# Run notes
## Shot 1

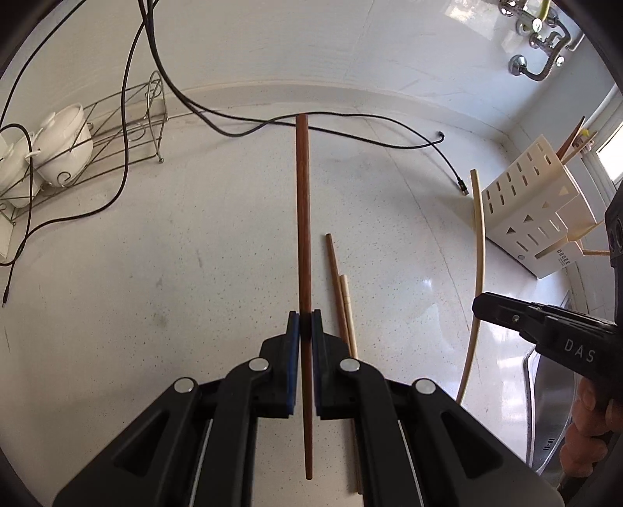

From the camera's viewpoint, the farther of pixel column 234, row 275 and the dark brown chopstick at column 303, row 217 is pixel column 234, row 275.
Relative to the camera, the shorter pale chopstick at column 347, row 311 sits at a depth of 19.9cm.
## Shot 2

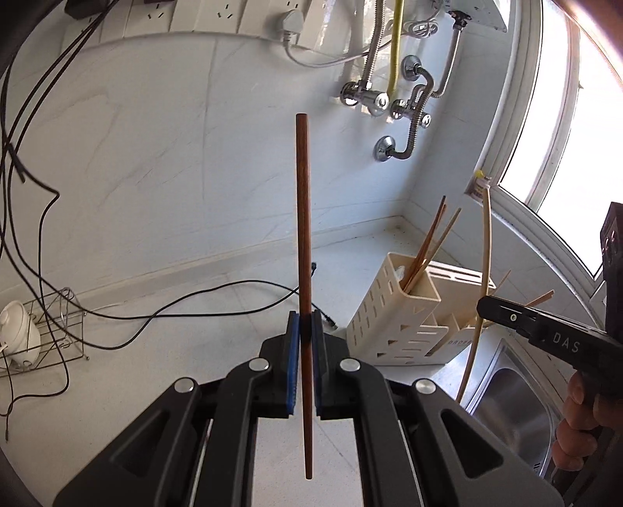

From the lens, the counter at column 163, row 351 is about 29.3cm away.
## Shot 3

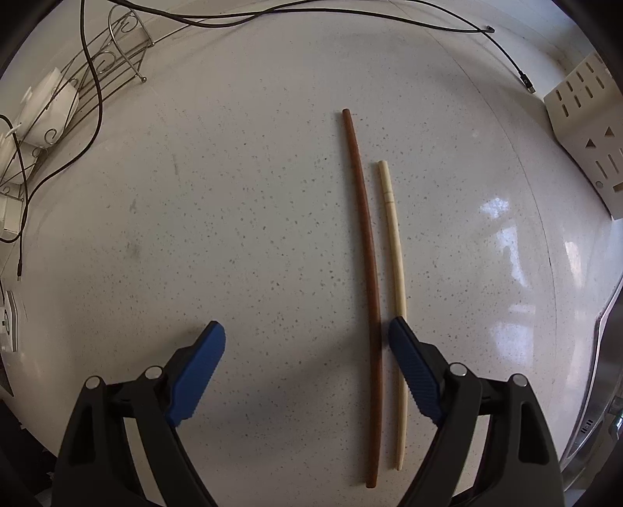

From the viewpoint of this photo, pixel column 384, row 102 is 13.0cm away.
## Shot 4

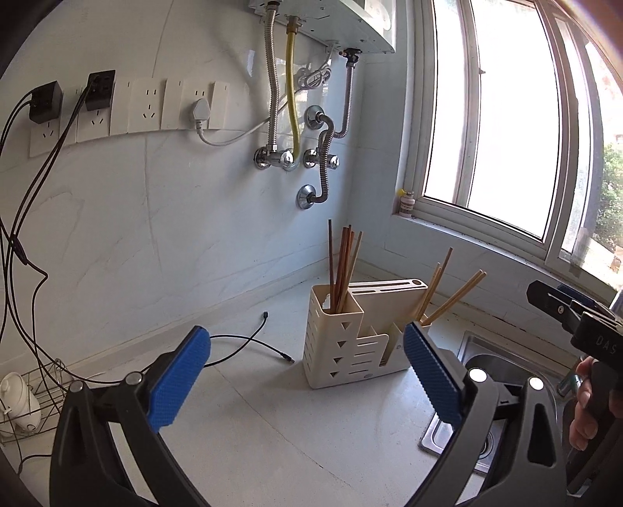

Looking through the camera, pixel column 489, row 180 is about 54.4cm away.
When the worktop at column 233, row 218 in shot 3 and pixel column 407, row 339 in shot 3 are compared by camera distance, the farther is the worktop at column 233, row 218 in shot 3.
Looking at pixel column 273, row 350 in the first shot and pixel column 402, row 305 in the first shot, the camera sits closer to pixel column 273, row 350 in the first shot.
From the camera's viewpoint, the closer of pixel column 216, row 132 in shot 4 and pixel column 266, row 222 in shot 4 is pixel column 216, row 132 in shot 4.
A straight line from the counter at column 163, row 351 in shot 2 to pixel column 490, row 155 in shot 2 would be 85.8cm long.
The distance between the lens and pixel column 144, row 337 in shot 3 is 12.7cm.
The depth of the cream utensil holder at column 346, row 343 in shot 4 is 33.2cm.
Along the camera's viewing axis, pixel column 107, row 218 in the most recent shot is 26.7cm out.
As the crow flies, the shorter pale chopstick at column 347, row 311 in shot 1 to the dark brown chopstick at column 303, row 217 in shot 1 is 10.6cm.
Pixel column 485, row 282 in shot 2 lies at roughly 16.1cm from the camera.
